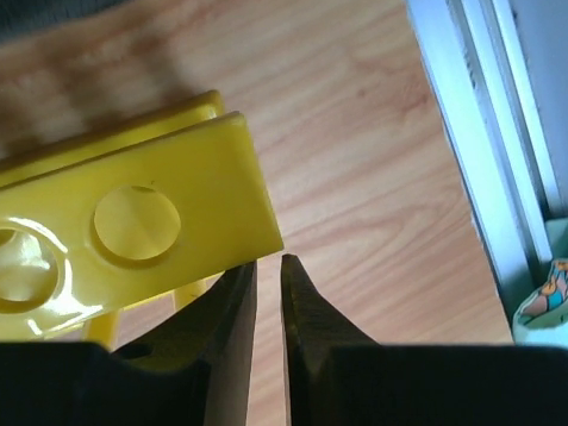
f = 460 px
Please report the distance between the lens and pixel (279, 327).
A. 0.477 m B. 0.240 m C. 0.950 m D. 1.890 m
B.

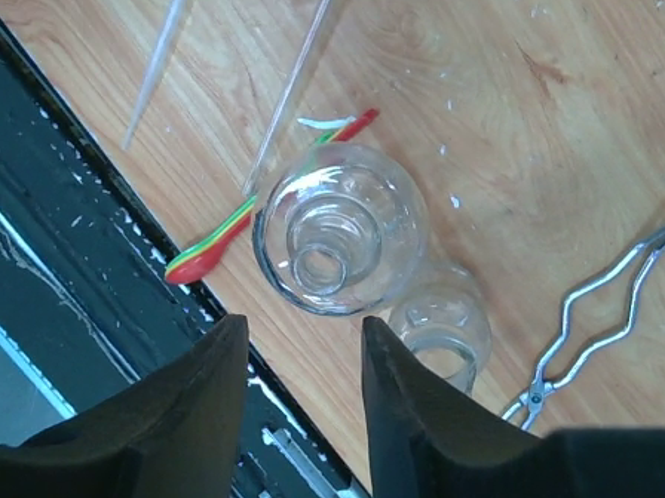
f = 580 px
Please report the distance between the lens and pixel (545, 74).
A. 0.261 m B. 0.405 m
A.

